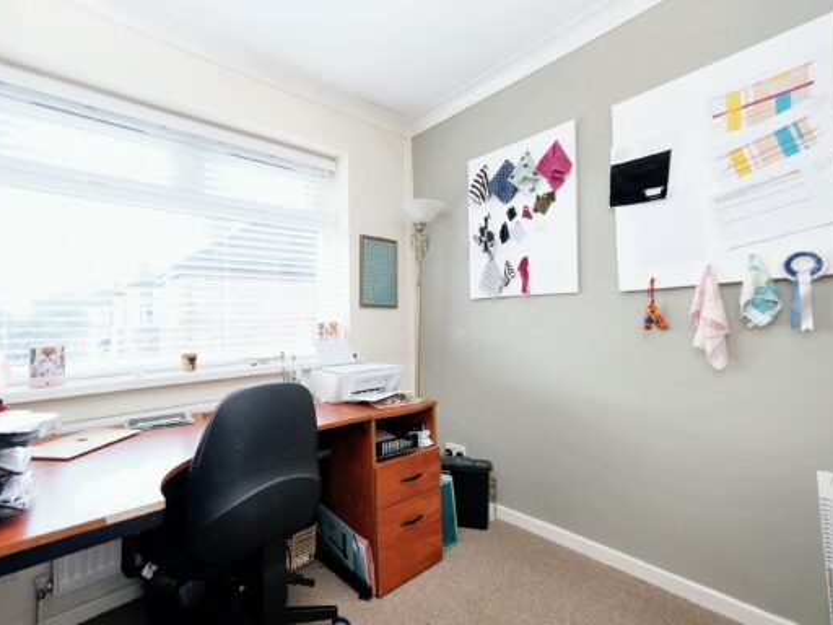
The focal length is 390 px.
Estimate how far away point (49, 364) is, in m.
1.43
